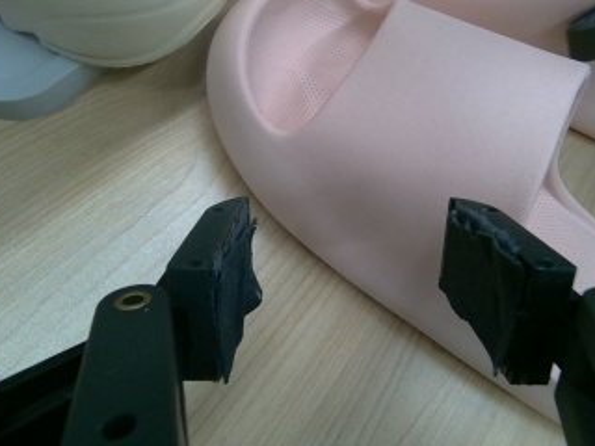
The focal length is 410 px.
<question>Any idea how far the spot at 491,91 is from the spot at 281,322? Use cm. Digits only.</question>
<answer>11.0</answer>
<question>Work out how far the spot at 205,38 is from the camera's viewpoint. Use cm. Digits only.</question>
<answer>19.8</answer>
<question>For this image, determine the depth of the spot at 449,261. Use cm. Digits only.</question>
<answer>9.8</answer>
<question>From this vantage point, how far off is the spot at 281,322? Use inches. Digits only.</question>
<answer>6.2</answer>
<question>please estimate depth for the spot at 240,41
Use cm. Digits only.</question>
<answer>15.2</answer>
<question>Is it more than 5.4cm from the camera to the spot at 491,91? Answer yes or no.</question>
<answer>yes</answer>
